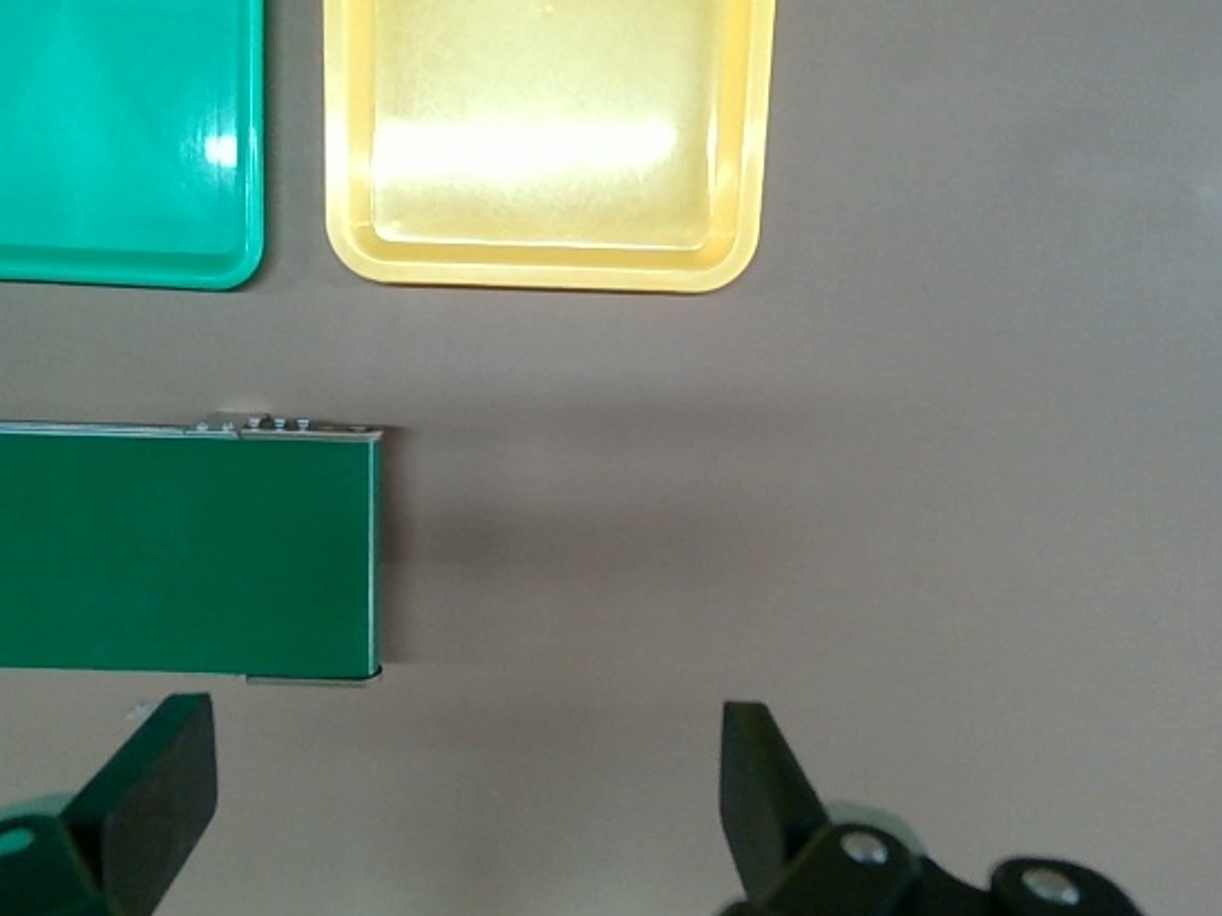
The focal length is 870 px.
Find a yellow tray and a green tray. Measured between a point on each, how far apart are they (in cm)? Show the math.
Yellow tray: pixel (550, 34), depth ≈ 53.0 cm
Green tray: pixel (48, 30), depth ≈ 52.7 cm
Gap across the image ≈ 31.0 cm
Depth gap = 53.0 - 52.7 = 0.3 cm
Straight-line distance = √(gap across the image² + depth gap²) = √(31.0² + 0.3²) = 31.0 cm
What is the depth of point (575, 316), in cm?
56.1
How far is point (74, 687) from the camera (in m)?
0.60
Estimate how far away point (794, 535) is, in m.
0.59
